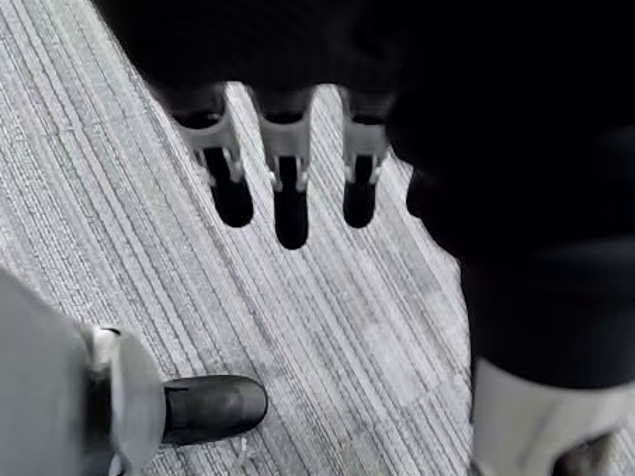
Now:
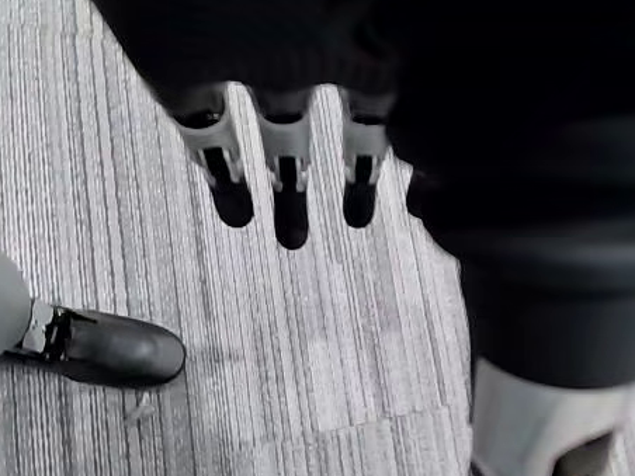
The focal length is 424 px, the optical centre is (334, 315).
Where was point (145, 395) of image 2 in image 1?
[247, 434]
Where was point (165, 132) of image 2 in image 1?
[169, 191]
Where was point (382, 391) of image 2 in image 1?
[444, 350]
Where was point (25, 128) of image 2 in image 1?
[54, 236]
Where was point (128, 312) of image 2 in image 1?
[204, 365]
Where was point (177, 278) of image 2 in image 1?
[231, 319]
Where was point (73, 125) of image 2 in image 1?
[91, 217]
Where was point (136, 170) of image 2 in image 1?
[159, 236]
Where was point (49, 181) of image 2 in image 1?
[93, 276]
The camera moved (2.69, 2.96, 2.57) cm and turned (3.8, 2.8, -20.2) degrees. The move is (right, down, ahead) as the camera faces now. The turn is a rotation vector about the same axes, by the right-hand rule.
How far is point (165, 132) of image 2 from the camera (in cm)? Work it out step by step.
In image 1: (169, 191)
Lens distortion: small
With the camera's turn undone = (169, 191) rotated by (-3.8, -2.8, 20.2) degrees = (197, 166)
Parallax in y = 166 − 132 = 34 px
Pixels from centre = 166 − 315 = -149 px
Depth = (focal length × move down − pixels from centre × move ahead) / parallax = (424 × 2.96 − (-149) × 2.57) / 34 = (1255.04 − (-382.93)) / 34 = 1637.97 / 34 = 48.2 cm
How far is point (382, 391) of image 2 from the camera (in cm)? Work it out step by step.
In image 1: (444, 350)
Lens distortion: small
With the camera's turn undone = (444, 350) rotated by (-3.8, -2.8, 20.2) degrees = (400, 410)
Parallax in y = 410 − 391 = 19 px
Pixels from centre = 410 − 315 = 95 px
Depth = (focal length × move down − pixels from centre × move ahead) / parallax = (424 × 2.96 − 95 × 2.57) / 19 = (1255.04 − 244.15) / 19 = 1010.89 / 19 = 53.2 cm
